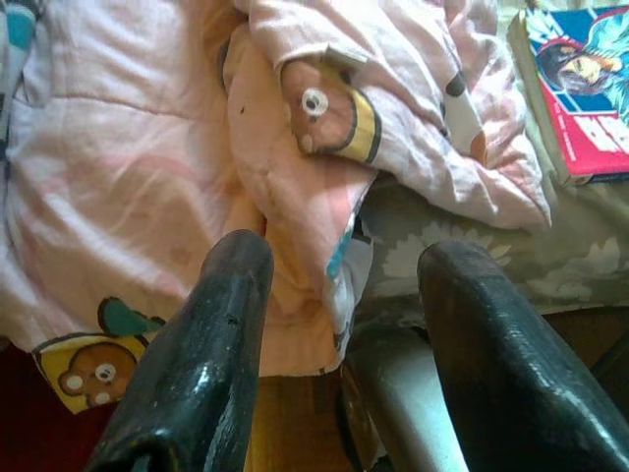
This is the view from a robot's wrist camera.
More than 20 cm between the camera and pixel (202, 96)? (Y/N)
Y.

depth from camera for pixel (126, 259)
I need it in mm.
Maybe 258 mm.

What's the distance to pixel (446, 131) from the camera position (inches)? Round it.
Roughly 10 in.

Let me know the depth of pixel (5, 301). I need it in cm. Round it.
Roughly 26 cm from the viewpoint.

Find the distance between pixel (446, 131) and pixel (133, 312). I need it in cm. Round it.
About 24 cm apart.

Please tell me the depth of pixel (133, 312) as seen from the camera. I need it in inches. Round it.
It's 11 in away.

